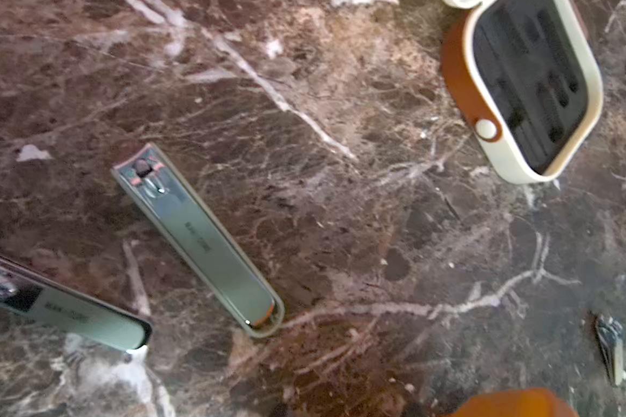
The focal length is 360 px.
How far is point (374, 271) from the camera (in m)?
0.188
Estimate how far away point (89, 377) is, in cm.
13.2
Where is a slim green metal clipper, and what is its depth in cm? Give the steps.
Location: (156, 186)
Endpoints: (132, 157), (276, 330)
Size in pixels = √((276 - 132)² + (330 - 157)²) = 225 px
True size ≈ 8.7 cm
Distance = focal length · true size / size in pixels = 360 · 8.7 / 225 = 13.9 cm
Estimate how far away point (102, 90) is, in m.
0.138
